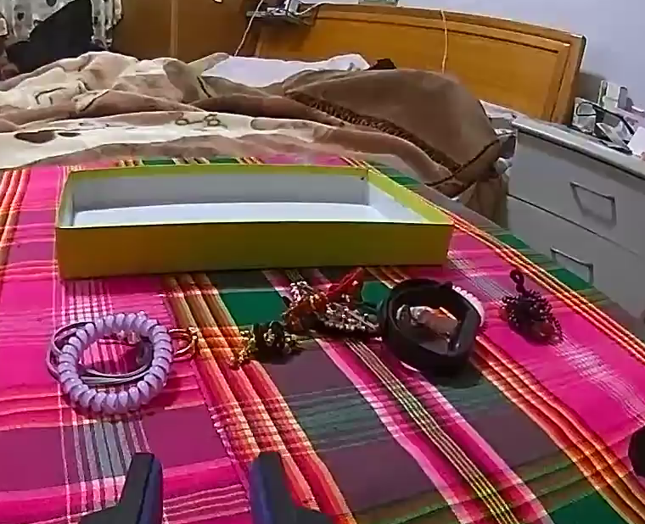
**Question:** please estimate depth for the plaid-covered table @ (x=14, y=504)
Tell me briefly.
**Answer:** It's 14.1 cm away.

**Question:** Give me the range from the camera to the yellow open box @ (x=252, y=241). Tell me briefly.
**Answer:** Roughly 33.2 cm from the viewpoint.

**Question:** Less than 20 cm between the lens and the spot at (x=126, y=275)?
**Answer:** No.

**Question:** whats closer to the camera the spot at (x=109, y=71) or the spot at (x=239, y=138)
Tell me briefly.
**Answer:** That's the spot at (x=239, y=138).

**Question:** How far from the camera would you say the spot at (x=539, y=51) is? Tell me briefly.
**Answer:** I'd say 131.8 cm.

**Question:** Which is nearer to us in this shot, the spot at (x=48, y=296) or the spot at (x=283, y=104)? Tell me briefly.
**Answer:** The spot at (x=48, y=296) is closest.

